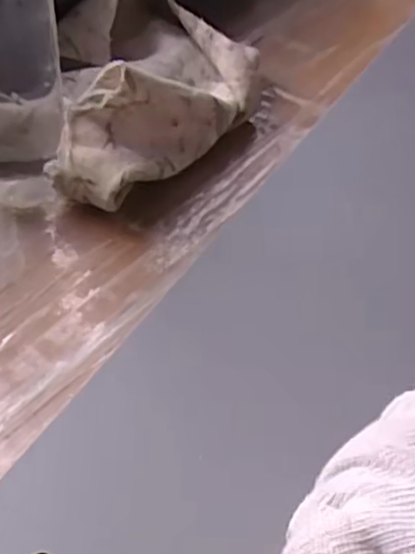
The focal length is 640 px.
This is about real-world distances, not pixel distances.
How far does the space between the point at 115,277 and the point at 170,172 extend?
0.292 feet

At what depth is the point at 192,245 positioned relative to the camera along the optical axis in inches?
15.14

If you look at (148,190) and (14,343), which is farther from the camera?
(148,190)

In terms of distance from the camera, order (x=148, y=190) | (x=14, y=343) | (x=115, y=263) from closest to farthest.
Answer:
1. (x=14, y=343)
2. (x=115, y=263)
3. (x=148, y=190)

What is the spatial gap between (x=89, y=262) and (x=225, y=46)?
20.0 centimetres

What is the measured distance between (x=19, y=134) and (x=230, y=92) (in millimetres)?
152

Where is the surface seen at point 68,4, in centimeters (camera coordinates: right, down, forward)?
(-10.8, -20.5, 50.7)

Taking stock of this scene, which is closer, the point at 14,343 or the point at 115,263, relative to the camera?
the point at 14,343

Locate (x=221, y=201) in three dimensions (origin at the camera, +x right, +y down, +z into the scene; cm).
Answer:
(0.7, -4.6, 41.5)

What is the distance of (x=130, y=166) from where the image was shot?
0.378 metres

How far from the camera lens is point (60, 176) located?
38.0cm

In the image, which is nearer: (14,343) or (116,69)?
(14,343)

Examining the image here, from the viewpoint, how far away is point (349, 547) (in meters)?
0.184

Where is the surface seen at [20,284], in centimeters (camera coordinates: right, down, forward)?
(-10.6, 0.5, 35.1)

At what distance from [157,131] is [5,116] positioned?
0.095 metres

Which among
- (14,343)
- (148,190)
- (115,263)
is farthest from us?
(148,190)

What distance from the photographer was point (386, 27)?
2.067ft

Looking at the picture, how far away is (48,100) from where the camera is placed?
38.3 centimetres

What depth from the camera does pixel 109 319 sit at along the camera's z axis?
1.098 ft

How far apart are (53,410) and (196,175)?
20.0 cm

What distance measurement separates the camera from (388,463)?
20.1 centimetres

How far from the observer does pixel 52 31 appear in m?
0.343
